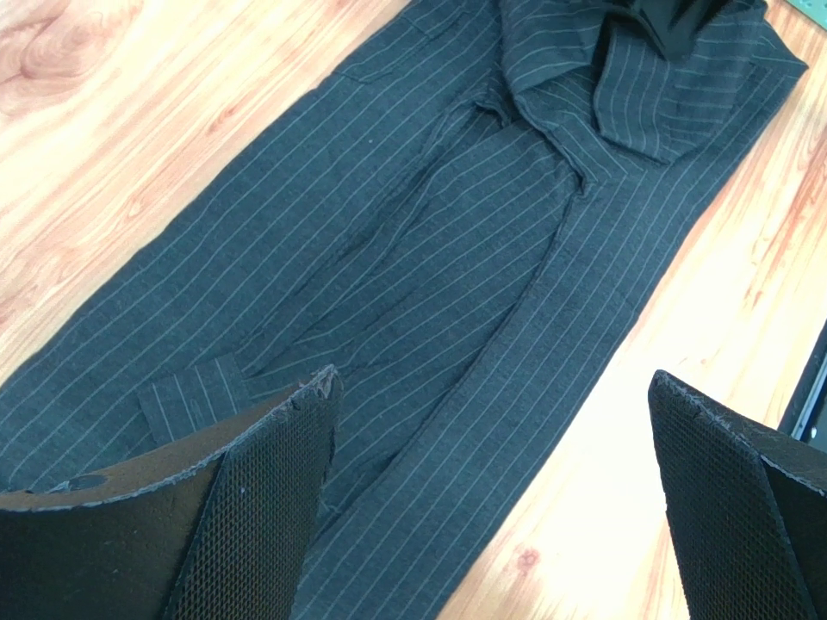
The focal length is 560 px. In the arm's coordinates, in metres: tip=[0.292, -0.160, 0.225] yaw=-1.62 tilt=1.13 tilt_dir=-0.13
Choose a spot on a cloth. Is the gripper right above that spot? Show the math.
Cloth: pixel (429, 242)
Where the gripper would land: (436, 424)
Offset right in the picture ≈ -0.010 m
Offset up in the picture ≈ 0.119 m
Picture right, in the arm's axes = (cos(yaw), sin(yaw)) = (cos(-1.62), sin(-1.62)) = (-0.049, -0.999)
Picture up, in the arm's axes = (-sin(yaw), cos(yaw)) = (0.999, -0.049)
Move = offset right × picture right + offset up × picture up = -0.010 × (-0.049, -0.999) + 0.119 × (0.999, -0.049) = (0.119, 0.004) m
New position = tip + move = (0.292, -0.160) + (0.119, 0.004) = (0.411, -0.156) m
Length of the move = √(0.119² + 0.004²) = 0.119 m
Lined up (within 0.02 m)? 0.119 ≥ 0.02, so no
